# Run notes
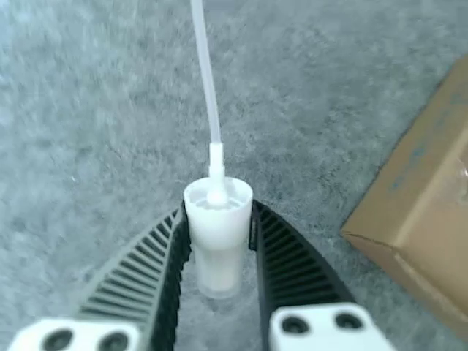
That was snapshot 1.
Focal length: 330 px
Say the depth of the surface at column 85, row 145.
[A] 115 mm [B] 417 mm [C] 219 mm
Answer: C
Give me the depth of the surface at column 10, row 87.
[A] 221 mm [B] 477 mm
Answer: A
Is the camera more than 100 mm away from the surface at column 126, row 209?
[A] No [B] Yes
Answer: B
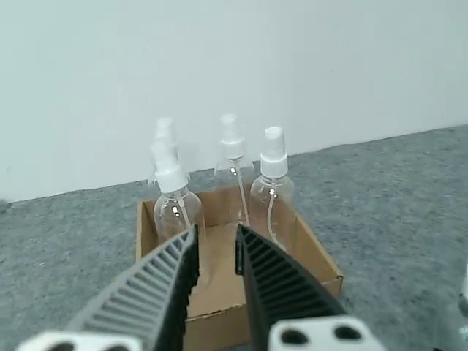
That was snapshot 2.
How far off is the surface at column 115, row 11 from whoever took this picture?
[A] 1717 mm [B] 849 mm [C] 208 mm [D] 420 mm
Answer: D
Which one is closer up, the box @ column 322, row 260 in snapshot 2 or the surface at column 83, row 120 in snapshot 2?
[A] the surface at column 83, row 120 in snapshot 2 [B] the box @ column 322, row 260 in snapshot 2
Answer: B
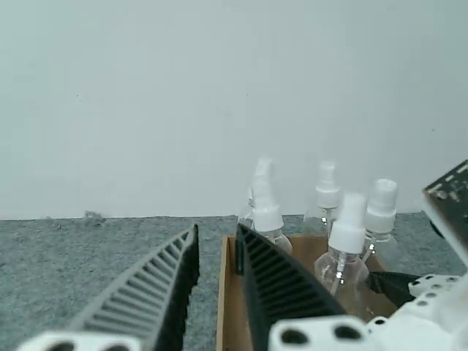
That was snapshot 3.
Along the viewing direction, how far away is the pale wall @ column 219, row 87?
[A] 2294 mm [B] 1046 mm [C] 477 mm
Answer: C
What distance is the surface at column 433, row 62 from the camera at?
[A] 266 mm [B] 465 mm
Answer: B
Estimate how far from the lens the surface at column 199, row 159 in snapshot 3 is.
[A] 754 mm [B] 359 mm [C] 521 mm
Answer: C
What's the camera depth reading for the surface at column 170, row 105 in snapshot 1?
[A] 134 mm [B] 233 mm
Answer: B
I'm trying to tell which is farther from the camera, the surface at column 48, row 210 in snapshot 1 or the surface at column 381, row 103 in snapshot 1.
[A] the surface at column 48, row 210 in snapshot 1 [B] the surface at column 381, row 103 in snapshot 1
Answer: B
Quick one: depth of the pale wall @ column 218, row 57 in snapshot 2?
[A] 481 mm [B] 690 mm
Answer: A
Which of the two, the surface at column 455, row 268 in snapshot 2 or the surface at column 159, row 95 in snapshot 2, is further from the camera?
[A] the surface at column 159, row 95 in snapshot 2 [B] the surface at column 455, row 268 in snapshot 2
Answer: A
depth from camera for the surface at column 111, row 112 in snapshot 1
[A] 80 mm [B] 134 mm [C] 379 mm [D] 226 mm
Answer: D
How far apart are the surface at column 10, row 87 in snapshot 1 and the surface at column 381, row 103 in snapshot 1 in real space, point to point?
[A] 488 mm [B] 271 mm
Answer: B
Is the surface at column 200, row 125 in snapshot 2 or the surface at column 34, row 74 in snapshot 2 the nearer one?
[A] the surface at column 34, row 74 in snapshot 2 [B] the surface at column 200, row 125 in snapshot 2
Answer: A
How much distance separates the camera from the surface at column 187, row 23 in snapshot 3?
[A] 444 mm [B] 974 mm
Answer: A
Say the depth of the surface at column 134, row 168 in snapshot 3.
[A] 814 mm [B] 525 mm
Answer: B
